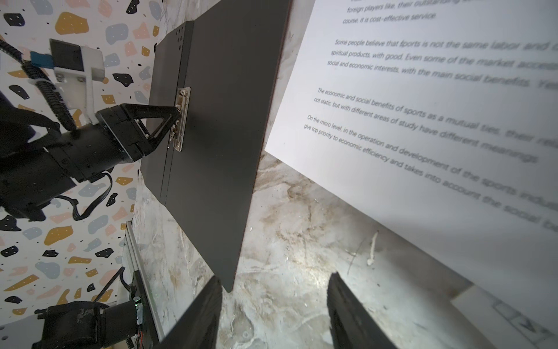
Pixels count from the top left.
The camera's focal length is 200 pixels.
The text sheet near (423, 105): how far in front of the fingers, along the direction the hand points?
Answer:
3.8 cm.
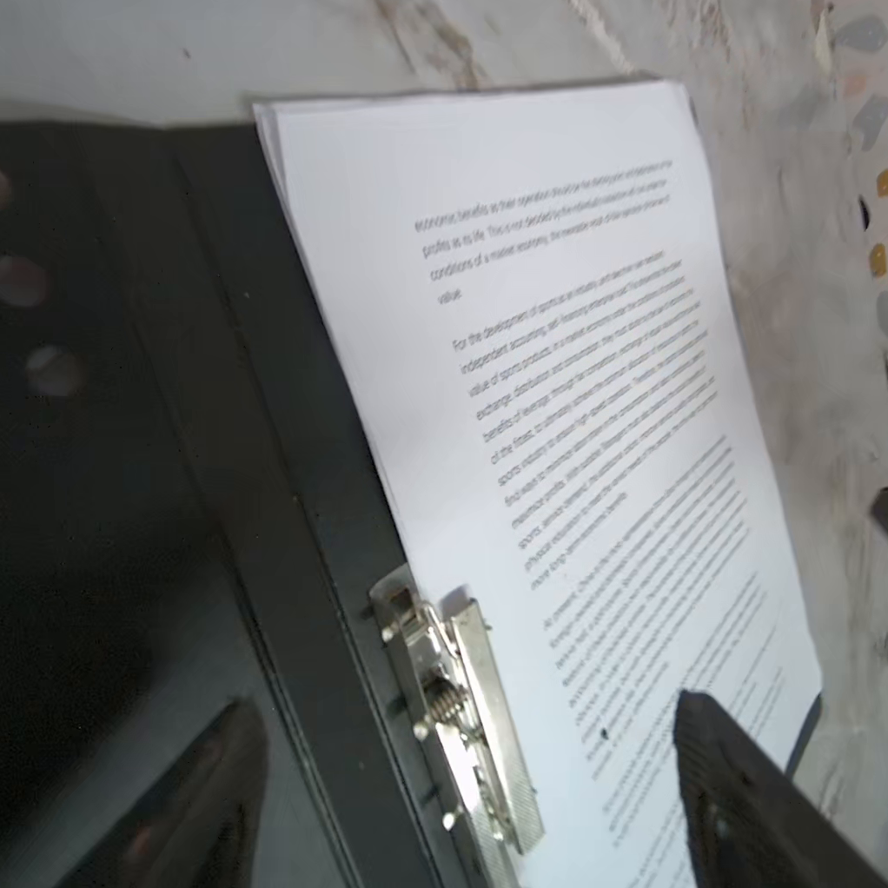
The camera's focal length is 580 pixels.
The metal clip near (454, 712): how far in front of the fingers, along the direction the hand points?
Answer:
4.3 cm.
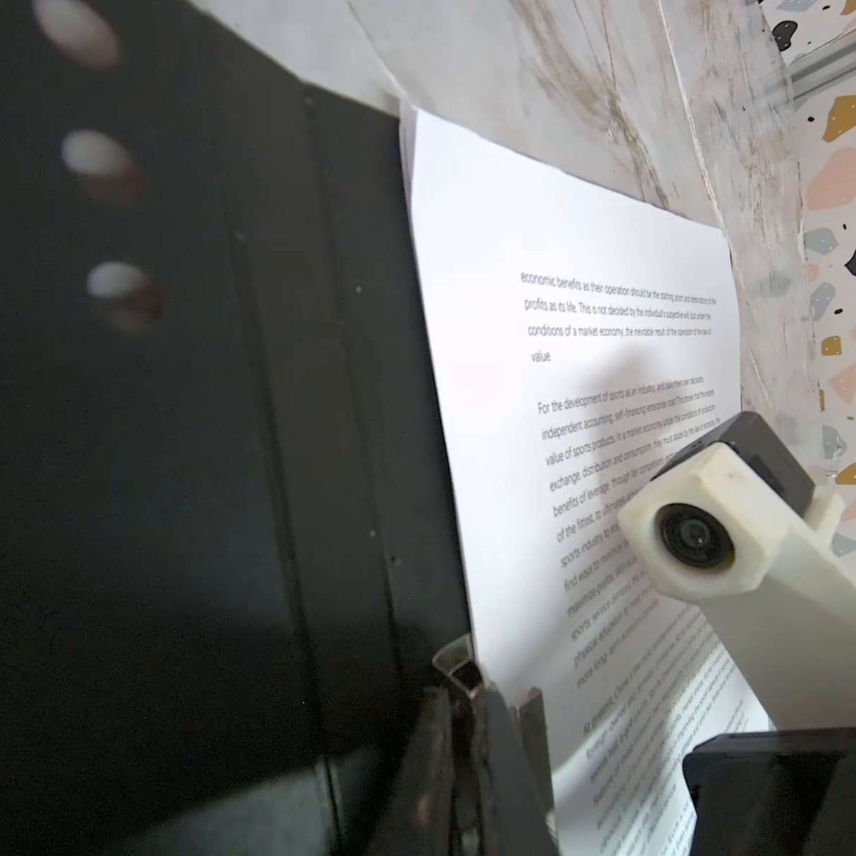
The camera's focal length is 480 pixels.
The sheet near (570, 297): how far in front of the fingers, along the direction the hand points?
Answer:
8.4 cm.
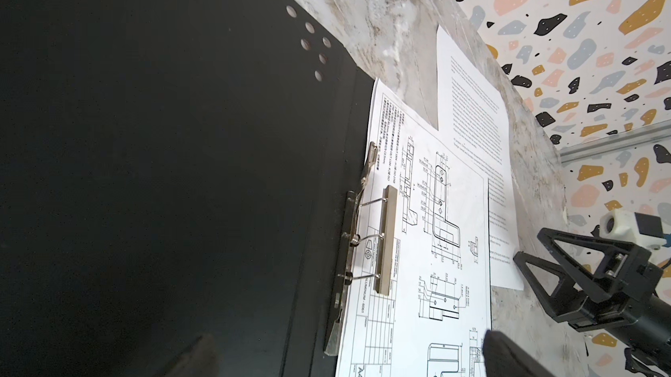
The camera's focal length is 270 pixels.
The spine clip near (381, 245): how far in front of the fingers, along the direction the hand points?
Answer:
8.1 cm.
